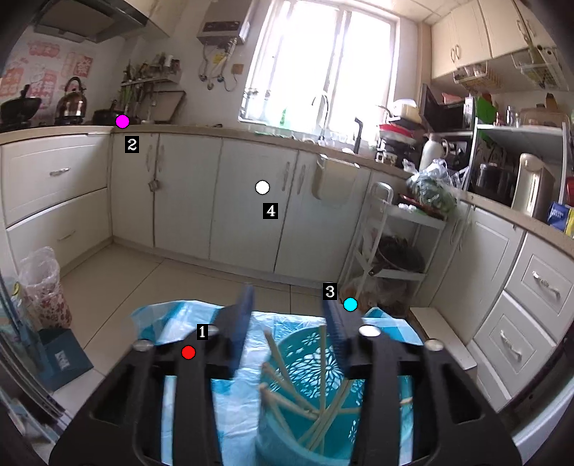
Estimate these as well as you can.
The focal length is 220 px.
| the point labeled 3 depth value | 99.7 cm |
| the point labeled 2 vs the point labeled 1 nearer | the point labeled 1 |
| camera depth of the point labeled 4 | 103.9 cm |
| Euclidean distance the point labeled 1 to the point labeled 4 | 101.4 cm |
